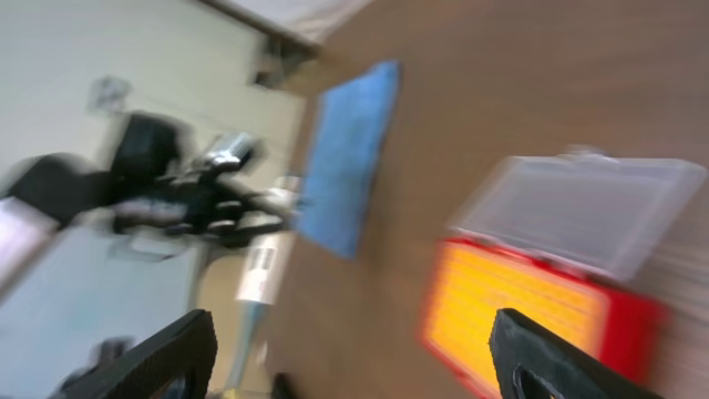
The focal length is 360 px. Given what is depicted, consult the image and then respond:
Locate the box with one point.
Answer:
(532,310)

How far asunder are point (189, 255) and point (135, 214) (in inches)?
49.09

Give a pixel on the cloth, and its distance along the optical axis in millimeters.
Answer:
(349, 155), 640 millimeters

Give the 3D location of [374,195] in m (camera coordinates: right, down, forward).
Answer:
(0.034, -0.010, 0.532)

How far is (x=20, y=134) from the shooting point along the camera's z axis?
138.3 cm

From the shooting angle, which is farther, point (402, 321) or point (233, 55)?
point (233, 55)

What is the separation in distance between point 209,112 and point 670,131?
172.1cm

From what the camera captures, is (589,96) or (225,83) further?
(225,83)

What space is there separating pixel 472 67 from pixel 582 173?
0.642 ft

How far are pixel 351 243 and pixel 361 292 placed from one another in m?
0.085

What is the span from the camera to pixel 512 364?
8.5 cm

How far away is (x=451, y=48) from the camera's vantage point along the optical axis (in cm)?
44.7

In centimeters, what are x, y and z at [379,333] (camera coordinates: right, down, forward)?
(3.3, 15.9, 44.1)

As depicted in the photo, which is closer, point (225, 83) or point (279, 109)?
point (225, 83)

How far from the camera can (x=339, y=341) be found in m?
0.521

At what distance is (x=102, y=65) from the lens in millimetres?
1491

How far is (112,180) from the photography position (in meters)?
0.393

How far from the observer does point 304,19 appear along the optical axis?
2.976 ft

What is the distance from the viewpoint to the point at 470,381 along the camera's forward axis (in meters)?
0.240
